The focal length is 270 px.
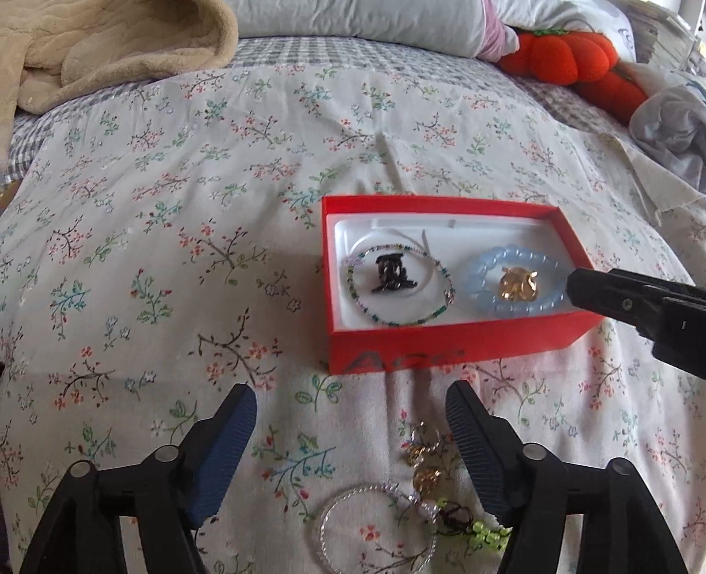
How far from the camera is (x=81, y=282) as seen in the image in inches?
7.70

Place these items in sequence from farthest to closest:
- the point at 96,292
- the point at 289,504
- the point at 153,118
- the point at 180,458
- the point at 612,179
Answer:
1. the point at 612,179
2. the point at 153,118
3. the point at 96,292
4. the point at 289,504
5. the point at 180,458

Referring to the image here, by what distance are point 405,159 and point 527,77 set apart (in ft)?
2.01

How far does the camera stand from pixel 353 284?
18.0 centimetres

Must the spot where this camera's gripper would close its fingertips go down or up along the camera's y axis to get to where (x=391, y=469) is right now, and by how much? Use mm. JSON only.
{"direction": "down", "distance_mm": 62}

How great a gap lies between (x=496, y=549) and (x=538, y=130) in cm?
50.1

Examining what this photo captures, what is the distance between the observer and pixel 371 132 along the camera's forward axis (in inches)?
14.07

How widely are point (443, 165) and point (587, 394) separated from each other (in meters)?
0.27

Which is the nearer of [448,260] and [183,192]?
[448,260]

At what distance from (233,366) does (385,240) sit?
0.12 m

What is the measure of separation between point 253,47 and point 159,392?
600 mm

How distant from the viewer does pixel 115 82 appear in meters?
0.34

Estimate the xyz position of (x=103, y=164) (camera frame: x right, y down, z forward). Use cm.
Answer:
(-32.6, -17.3, 30.0)

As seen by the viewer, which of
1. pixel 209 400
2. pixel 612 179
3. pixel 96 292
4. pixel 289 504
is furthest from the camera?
pixel 612 179

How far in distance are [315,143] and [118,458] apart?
0.36 meters

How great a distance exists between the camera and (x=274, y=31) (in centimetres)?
49.3

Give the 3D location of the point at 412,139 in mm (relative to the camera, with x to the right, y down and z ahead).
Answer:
(71, -194, 360)

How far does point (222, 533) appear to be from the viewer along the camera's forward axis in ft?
0.43

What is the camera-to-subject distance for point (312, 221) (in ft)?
0.82

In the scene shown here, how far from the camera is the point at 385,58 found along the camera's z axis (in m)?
0.45

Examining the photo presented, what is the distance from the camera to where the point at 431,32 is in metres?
0.49

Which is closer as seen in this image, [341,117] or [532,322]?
[532,322]

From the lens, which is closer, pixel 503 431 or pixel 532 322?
pixel 503 431

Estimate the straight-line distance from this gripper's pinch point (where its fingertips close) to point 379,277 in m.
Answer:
0.07

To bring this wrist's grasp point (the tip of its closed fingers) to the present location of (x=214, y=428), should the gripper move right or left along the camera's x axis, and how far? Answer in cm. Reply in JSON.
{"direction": "left", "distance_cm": 4.0}

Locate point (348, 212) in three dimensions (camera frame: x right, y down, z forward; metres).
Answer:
(-0.004, -0.053, 0.199)

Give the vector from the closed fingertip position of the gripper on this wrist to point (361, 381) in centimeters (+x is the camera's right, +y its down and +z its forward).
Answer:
(0.4, 1.6, 6.0)
